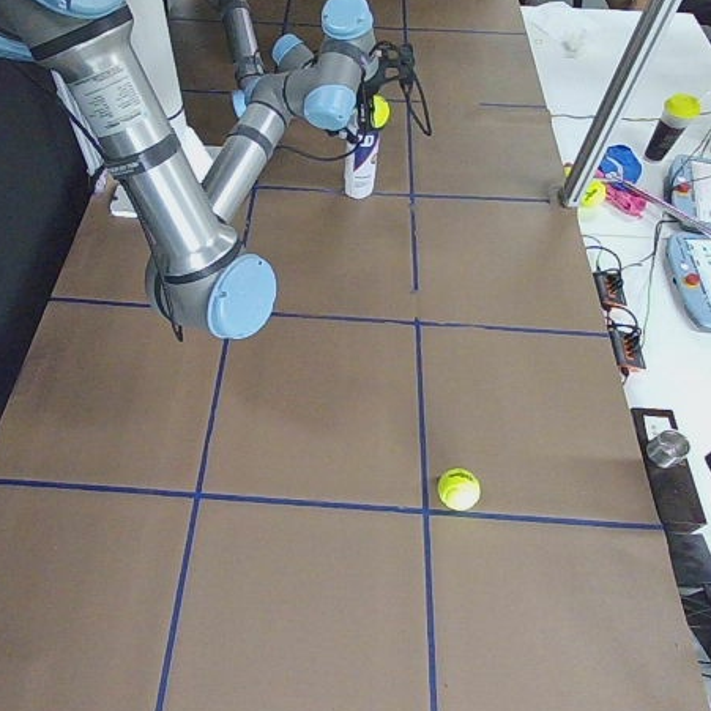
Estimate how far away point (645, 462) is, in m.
1.062
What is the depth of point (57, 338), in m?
1.210
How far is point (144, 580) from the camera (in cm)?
94.0
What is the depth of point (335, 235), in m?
1.380
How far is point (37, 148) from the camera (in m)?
1.347
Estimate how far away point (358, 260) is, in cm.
133.9
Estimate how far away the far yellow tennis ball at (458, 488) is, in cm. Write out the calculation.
Actual size: about 6.8 cm
Edge pixels: (444, 474), (473, 503)
Apparent size = sqrt((473 - 444)^2 + (503 - 474)^2) = 41 px
Focal length: about 580 px
Depth = focal length * actual size / apparent size = 580 * 6.8 / 41 = 96.2 cm
